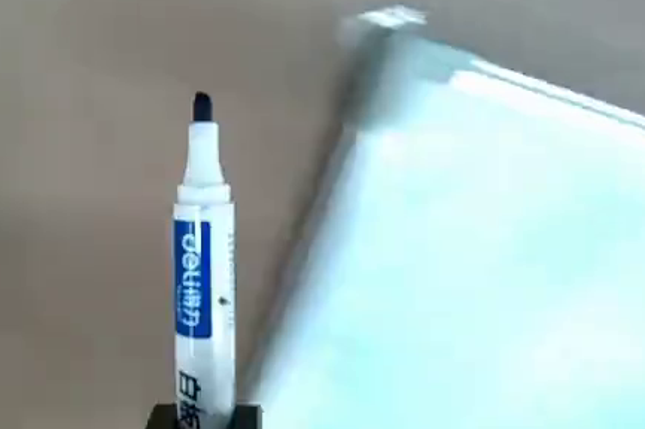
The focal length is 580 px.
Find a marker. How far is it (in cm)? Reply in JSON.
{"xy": [204, 367], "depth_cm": 13.1}
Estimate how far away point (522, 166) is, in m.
0.306
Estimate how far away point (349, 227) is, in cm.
29.6
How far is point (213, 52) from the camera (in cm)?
24.6
